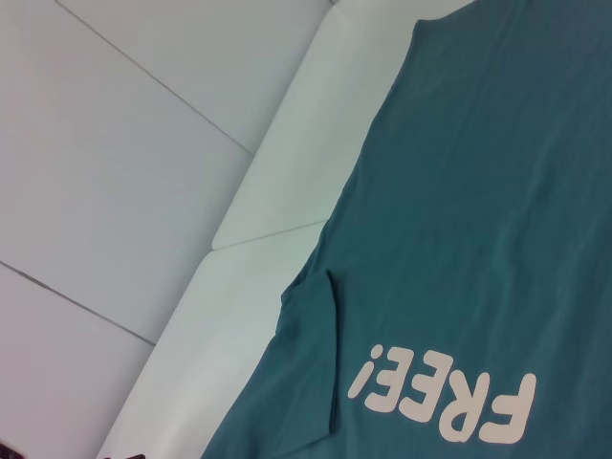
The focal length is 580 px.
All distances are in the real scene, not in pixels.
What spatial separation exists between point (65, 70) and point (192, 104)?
0.684 feet

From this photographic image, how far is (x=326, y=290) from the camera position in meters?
0.607

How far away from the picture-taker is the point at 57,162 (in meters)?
0.869

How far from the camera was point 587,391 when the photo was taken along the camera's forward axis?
335 mm

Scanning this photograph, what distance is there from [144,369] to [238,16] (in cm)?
64.2

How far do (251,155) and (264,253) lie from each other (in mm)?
334

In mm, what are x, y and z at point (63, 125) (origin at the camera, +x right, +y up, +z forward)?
(-371, 160, 875)

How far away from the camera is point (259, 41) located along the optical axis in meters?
1.097

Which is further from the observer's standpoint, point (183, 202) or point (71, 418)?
point (183, 202)

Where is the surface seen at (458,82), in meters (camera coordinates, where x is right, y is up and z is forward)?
(0.162, 0.165, 0.643)

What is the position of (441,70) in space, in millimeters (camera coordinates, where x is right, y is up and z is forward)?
(154, 193, 692)

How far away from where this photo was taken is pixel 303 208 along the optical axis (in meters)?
0.774

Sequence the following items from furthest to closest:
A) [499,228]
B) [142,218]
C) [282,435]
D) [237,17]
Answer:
1. [237,17]
2. [142,218]
3. [282,435]
4. [499,228]

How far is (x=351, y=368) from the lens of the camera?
512mm

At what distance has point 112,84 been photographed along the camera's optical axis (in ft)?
3.021

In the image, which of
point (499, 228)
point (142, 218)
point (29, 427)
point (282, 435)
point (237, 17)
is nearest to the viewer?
point (499, 228)

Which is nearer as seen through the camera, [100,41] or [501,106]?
[501,106]

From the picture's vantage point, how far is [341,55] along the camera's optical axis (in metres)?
1.002

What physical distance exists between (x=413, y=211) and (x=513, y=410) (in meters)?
0.244

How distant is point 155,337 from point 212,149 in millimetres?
336

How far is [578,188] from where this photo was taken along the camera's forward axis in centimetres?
42.6

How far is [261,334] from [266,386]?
9.3cm

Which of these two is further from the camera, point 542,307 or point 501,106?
point 501,106
